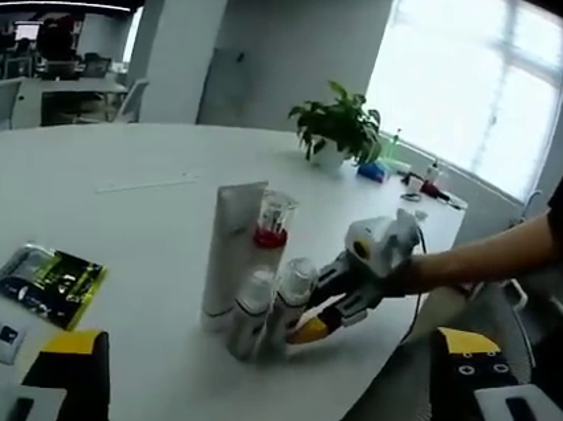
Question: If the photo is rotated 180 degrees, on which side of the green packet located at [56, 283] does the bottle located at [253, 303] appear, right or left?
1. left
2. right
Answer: 1. left

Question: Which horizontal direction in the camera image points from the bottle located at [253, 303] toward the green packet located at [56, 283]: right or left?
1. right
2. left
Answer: 2. left

